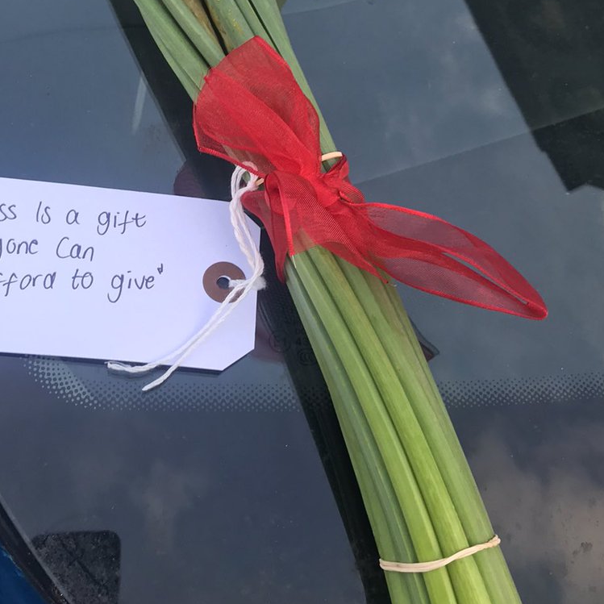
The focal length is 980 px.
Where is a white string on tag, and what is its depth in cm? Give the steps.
Location: (232, 286)
Edge pixels: (150, 389), (256, 177)
Apparent size = √((256 - 150)² + (389 - 177)²) = 237 px
Actual size ≈ 7.9 cm
Depth = focal length · actual size / apparent size = 980 · 7.9 / 237 = 32.7 cm
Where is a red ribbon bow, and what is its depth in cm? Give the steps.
Location: (329, 201)
Edge pixels: (200, 89), (543, 317)
Apparent size = √((543 - 200)² + (317 - 89)²) = 412 px
Actual size ≈ 12.8 cm
Depth = focal length · actual size / apparent size = 980 · 12.8 / 412 = 30.4 cm
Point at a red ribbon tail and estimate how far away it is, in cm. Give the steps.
Location: (449, 261)
Edge pixels: (363, 210), (547, 313)
Apparent size = √((547 - 363)² + (313 - 210)²) = 211 px
Actual size ≈ 6.5 cm
Depth = focal length · actual size / apparent size = 980 · 6.5 / 211 = 30.2 cm
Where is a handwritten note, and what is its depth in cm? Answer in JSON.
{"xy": [64, 270], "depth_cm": 33.4}
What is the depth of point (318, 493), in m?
0.309
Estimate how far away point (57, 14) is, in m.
0.358
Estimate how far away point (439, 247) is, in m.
0.299
